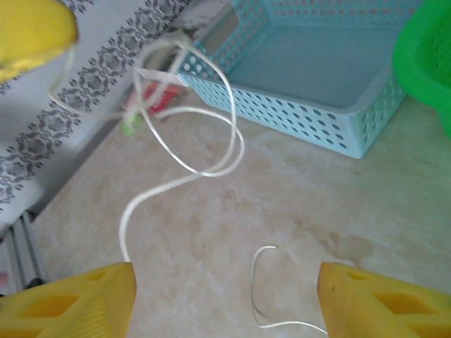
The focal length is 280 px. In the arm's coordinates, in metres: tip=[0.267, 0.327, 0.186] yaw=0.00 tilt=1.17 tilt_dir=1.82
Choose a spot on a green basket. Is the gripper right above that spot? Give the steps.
Green basket: pixel (421, 55)
Spot straight below the gripper: (336, 335)
Offset right in the image ≈ 0.121 m
Offset up in the image ≈ 0.166 m
Image right, in the arm's axes = (cos(yaw), sin(yaw)) = (cos(0.00), sin(0.00)) = (1.000, 0.000)
Image up, in the arm's axes = (-sin(yaw), cos(yaw)) = (0.000, 1.000)
Move = offset right × image right + offset up × image up = 0.121 × (1.000, 0.000) + 0.166 × (0.000, 1.000) = (0.121, 0.166) m
New position = tip + move = (0.267, 0.327) + (0.121, 0.166) = (0.388, 0.493) m
Length of the move = √(0.121² + 0.166²) = 0.205 m
Lined up (within 0.02 m)? 0.205 ≥ 0.02, so no
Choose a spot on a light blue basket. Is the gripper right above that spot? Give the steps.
Light blue basket: pixel (306, 63)
Spot straight below the gripper: (336, 335)
Offset right in the image ≈ 0.039 m, after correcting for the viewing angle (in raw pixels, the point is left of the landing spot)
Offset up in the image ≈ 0.329 m
Image right, in the arm's axes = (cos(yaw), sin(yaw)) = (cos(0.00), sin(0.00)) = (1.000, 0.000)
Image up, in the arm's axes = (-sin(yaw), cos(yaw)) = (0.000, 1.000)
Move = offset right × image right + offset up × image up = 0.039 × (1.000, 0.000) + 0.329 × (0.000, 1.000) = (0.039, 0.329) m
New position = tip + move = (0.267, 0.327) + (0.039, 0.329) = (0.306, 0.656) m
Length of the move = √(0.039² + 0.329²) = 0.331 m
Lined up (within 0.02 m)? 0.331 ≥ 0.02, so no
